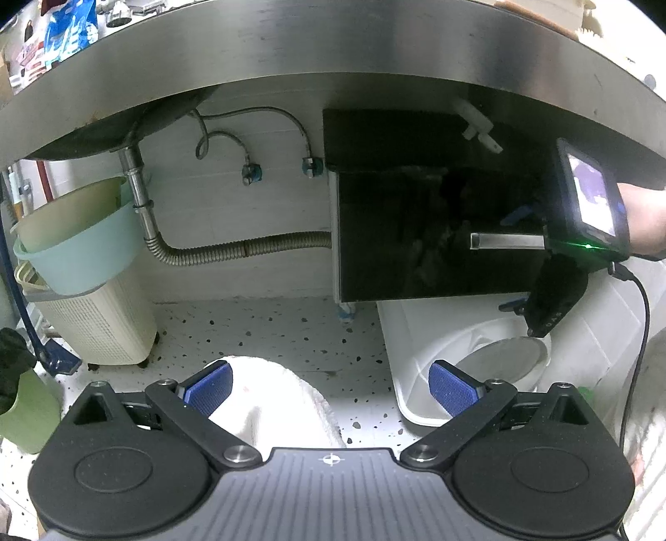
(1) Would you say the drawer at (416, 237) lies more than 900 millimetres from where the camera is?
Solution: no
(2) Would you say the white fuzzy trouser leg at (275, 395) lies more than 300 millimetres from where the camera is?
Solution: no
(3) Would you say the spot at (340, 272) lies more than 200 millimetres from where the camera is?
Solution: yes
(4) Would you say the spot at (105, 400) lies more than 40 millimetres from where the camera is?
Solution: yes
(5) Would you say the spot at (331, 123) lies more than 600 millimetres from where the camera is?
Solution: no
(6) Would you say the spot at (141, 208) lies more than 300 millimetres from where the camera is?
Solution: yes
